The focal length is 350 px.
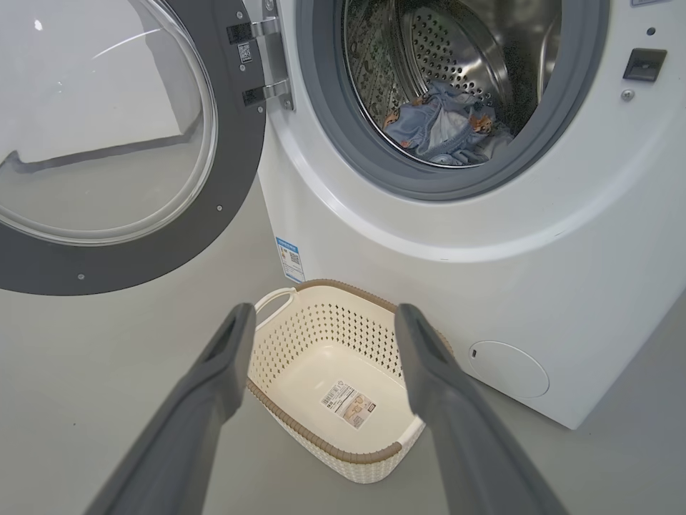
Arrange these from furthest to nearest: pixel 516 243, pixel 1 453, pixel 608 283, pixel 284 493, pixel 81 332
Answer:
pixel 81 332 > pixel 1 453 > pixel 284 493 > pixel 516 243 > pixel 608 283

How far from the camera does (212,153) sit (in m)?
0.429

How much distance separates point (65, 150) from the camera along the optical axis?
32.1cm

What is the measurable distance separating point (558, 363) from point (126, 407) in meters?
0.641

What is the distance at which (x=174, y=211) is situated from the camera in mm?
432

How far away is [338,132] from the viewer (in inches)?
18.10

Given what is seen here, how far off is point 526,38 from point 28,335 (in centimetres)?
111.1

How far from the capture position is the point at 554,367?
42.2 centimetres

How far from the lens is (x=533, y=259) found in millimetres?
366

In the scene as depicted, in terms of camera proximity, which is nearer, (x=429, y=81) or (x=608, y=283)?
(x=608, y=283)

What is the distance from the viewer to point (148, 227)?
16.56 inches

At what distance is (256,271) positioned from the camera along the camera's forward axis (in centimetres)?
79.7

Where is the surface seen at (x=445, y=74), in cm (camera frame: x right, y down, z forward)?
(17.9, -32.1, 62.8)

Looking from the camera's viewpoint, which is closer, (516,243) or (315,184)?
(516,243)

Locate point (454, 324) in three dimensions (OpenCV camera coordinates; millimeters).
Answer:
(151, 92, 493)

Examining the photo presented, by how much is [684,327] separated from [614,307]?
40.6 centimetres

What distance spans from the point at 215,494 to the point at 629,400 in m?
0.578
